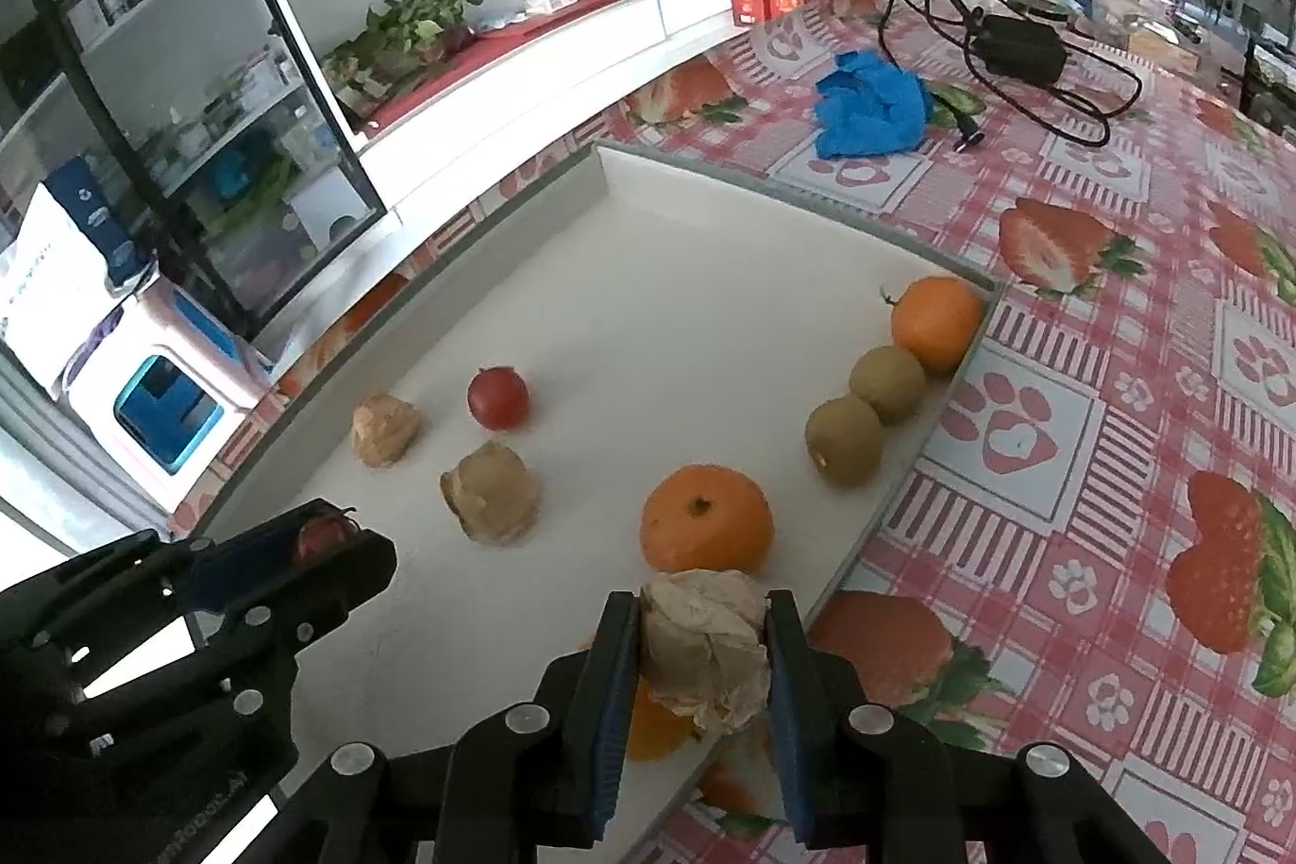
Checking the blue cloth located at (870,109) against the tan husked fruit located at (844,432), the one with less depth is the tan husked fruit.
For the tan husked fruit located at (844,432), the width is 2.4 cm.
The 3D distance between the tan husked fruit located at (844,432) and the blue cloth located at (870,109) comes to 25.1 cm.
